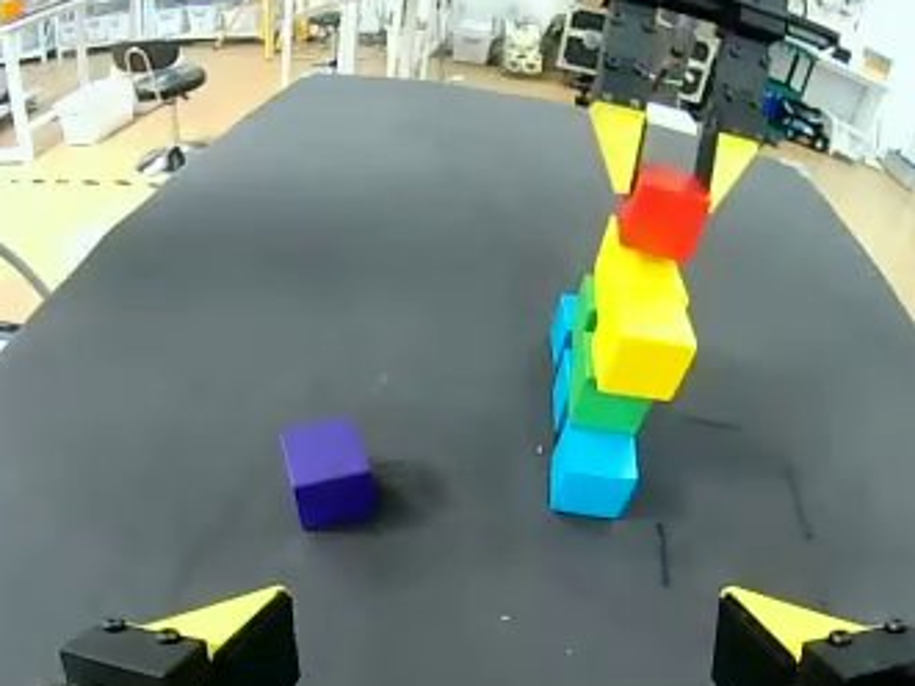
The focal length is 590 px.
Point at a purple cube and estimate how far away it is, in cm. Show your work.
Position in the image: (322, 452)
Opposite edges: (317, 423), (342, 523)
Size in pixels = sqrt((342 - 317)^2 + (523 - 423)^2) = 103 px
Real size ≈ 4.1 cm
Distance from the camera = focal length * real size / size in pixels = 590 * 4.1 / 103 = 23.5 cm
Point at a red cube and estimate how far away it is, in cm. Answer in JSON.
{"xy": [664, 211], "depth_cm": 22.1}
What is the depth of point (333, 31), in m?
3.260
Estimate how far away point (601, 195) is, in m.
0.494
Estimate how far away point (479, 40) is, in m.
3.463
